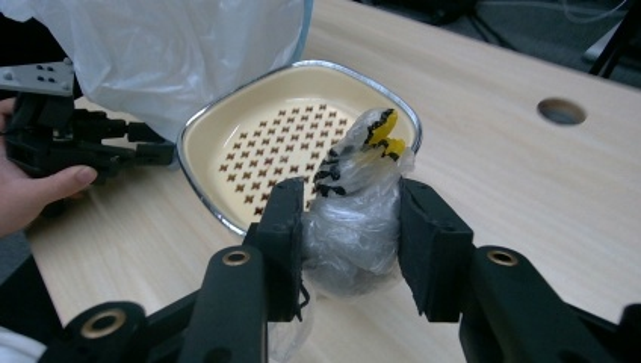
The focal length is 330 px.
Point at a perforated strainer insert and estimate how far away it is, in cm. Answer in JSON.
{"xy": [257, 141], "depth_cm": 25.0}
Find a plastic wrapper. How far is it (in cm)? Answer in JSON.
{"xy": [349, 220], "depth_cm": 9.5}
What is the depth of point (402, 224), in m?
0.094
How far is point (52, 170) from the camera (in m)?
0.301
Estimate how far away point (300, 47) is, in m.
0.328
